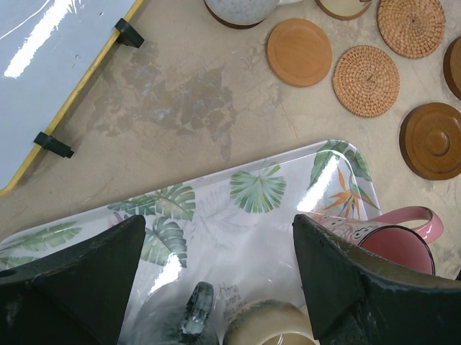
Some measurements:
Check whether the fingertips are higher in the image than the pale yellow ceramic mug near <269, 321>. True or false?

True.

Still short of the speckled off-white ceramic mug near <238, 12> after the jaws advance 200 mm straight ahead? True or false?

True

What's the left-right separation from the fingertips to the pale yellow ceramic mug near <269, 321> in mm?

Just about 42 mm to the right.

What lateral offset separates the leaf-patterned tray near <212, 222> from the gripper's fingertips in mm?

Something like 17 mm to the left.

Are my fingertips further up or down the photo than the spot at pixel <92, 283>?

In the photo, the fingertips appear further up.

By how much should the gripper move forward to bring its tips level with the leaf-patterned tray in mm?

About 102 mm.

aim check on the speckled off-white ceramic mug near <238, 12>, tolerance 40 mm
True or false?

True

